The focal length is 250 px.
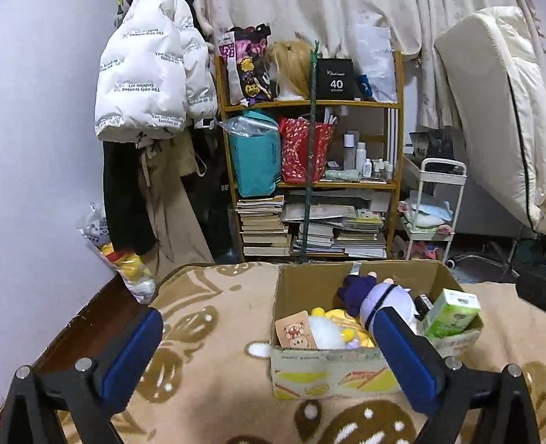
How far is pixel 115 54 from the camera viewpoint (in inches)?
20.72

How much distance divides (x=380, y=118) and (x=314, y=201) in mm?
525

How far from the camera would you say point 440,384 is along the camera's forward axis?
52 mm

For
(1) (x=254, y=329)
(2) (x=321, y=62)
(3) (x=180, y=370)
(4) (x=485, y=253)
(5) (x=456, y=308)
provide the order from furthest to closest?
(4) (x=485, y=253) > (2) (x=321, y=62) > (1) (x=254, y=329) > (3) (x=180, y=370) > (5) (x=456, y=308)

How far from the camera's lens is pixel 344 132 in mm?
1033

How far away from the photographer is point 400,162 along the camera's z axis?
879 mm

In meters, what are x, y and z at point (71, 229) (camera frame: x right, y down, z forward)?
(-0.850, 0.019, 0.823)

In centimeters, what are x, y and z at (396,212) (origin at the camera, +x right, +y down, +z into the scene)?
(51.6, -4.7, 97.9)

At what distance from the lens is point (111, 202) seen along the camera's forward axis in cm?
82.3

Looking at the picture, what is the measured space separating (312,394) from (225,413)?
0.360ft

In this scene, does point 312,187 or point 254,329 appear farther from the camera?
point 312,187

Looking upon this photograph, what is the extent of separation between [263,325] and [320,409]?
169 millimetres

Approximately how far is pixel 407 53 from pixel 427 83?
162mm

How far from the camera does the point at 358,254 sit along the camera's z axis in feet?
3.553

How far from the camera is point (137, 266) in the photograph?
3.178 ft

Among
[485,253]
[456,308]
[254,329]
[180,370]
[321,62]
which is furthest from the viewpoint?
[485,253]

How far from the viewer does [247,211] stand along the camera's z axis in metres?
1.052

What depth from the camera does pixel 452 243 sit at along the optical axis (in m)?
1.222

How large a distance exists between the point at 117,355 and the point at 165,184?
0.980 meters

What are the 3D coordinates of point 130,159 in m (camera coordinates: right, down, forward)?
(-0.522, -0.236, 0.812)

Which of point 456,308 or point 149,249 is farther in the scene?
point 149,249

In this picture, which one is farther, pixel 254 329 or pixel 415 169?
pixel 415 169

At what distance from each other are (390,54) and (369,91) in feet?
0.609
